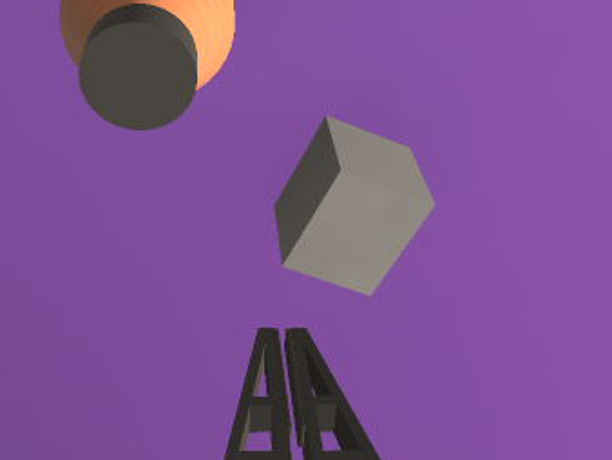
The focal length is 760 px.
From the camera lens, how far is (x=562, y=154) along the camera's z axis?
0.361m

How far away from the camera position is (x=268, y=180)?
352 millimetres

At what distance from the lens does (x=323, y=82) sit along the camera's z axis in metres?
0.325

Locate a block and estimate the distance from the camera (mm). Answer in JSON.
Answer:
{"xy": [350, 207], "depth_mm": 310}

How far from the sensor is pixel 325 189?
1.011ft

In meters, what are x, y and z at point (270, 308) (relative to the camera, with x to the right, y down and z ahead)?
(-0.019, 0.041, 0.400)

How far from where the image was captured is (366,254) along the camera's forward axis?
1.069ft

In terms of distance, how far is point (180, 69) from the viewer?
0.186 meters

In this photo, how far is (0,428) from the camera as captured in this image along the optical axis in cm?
43.5

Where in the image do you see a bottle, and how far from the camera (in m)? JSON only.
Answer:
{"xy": [149, 2], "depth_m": 0.190}

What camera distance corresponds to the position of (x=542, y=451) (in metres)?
0.491
